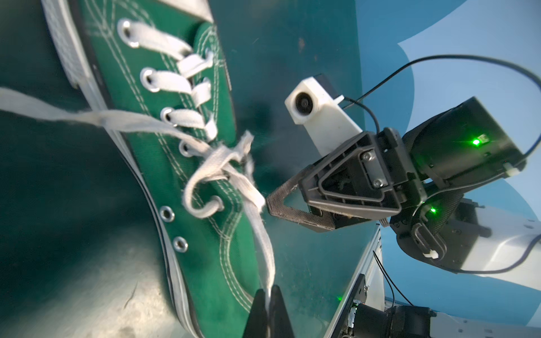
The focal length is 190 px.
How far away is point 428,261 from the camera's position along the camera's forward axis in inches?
7.87

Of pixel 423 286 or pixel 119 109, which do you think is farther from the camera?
pixel 423 286

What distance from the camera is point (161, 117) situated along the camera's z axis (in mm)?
98

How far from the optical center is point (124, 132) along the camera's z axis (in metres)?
0.094

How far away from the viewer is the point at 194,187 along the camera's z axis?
10.3cm

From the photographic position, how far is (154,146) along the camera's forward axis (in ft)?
0.316

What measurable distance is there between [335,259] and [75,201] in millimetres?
365

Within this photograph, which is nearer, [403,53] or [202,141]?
[202,141]

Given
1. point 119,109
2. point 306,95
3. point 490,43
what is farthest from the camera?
point 490,43

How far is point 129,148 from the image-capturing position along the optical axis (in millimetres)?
98

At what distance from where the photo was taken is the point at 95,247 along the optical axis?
10.6cm

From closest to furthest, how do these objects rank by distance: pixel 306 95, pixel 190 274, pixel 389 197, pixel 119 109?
1. pixel 119 109
2. pixel 190 274
3. pixel 389 197
4. pixel 306 95

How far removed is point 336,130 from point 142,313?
19.5cm

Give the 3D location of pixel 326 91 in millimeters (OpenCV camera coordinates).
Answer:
(55, -76, 173)

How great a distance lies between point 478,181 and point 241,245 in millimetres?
198

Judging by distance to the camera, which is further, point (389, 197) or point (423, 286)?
point (423, 286)

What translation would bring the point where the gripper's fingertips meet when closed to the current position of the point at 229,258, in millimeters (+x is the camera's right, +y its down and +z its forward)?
(-23, -5, 26)

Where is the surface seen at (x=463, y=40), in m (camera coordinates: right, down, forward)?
(0.396, -0.267, 0.382)

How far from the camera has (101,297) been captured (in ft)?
0.352

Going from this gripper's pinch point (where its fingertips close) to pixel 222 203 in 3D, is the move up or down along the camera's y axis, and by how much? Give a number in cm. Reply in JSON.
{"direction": "up", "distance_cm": 3.8}

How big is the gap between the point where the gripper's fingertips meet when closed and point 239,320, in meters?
0.054

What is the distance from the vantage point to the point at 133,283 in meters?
0.119

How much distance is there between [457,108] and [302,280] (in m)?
0.245

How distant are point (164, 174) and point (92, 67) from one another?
0.053 meters

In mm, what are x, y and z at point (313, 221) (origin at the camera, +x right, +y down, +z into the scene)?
(46, 37, 185)

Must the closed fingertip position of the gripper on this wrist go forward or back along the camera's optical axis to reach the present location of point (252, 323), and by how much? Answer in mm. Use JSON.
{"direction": "back", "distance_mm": 25}

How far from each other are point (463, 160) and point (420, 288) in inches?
27.97
